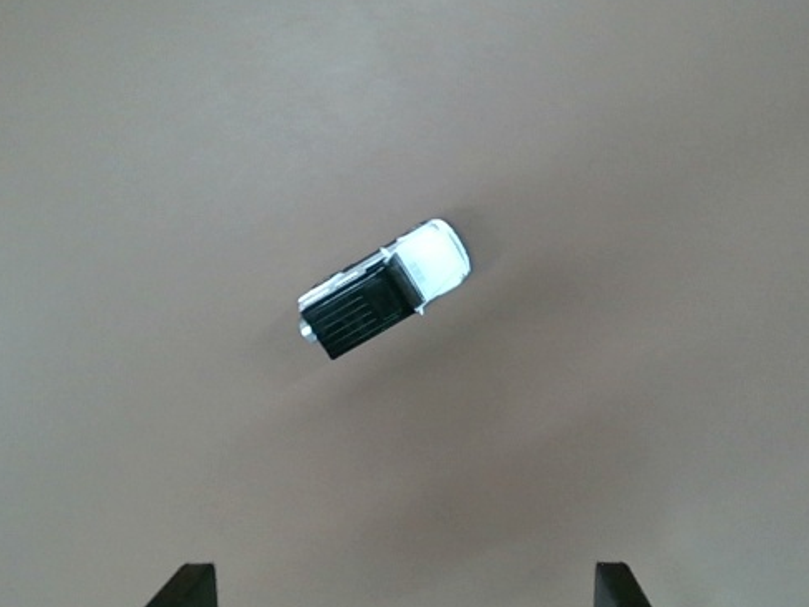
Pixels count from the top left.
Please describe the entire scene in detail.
A toy vehicle with a white hood and a black roof rests on a plain, greyish-brown surface, viewed from above. Two dark gripper tips are visible at the bottom edge of the image. Soft shadows fall across the otherwise empty surface.
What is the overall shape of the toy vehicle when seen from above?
Roughly rectangular, with a rounded front
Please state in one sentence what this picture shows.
The picture shows a small black and white toy vehicle on a plain surface, with the tips of a gripper at the bottom edge.
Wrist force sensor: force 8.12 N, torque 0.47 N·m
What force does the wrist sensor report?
The wrist sensor reports a force of 8.12 N.
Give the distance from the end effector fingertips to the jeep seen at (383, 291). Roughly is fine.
31 cm in a straight line.
